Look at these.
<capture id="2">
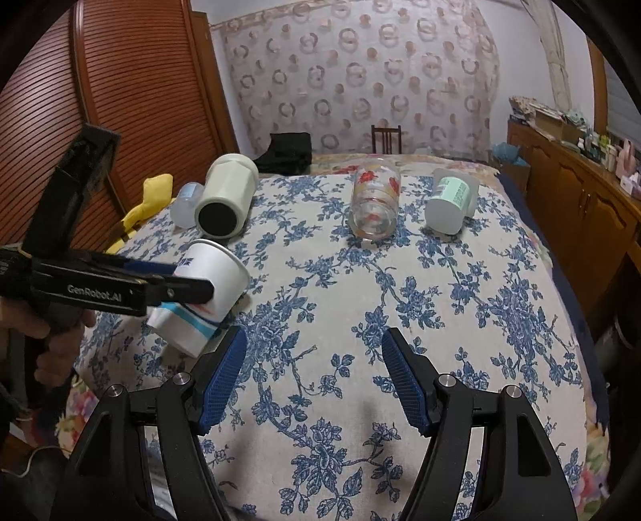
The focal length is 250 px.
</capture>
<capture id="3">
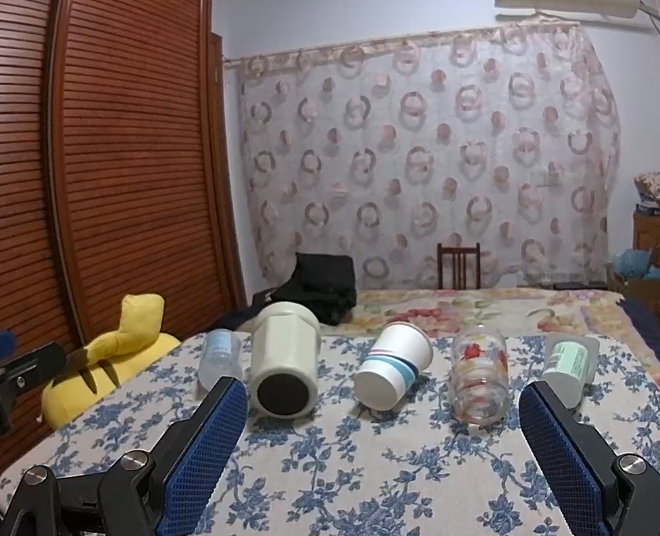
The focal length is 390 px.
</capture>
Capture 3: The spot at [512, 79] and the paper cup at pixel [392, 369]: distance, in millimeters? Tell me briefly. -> Somewhere around 2045 mm.
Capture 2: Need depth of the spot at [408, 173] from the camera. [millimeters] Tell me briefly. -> 1053 mm from the camera.
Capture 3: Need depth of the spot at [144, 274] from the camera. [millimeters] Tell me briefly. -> That's 1104 mm.
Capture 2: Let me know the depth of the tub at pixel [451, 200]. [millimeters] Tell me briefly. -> Somewhere near 226 mm.
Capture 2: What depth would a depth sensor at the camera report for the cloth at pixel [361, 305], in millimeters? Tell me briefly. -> 203 mm, roughly.
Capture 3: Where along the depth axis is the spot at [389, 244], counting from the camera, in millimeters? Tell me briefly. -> The camera is 2239 mm from the spot at [389, 244].
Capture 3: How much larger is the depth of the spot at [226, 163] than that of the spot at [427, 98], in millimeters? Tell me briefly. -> Just about 350 mm.
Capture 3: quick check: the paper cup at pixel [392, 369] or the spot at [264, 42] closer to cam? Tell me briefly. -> The paper cup at pixel [392, 369] is nearer the lens.
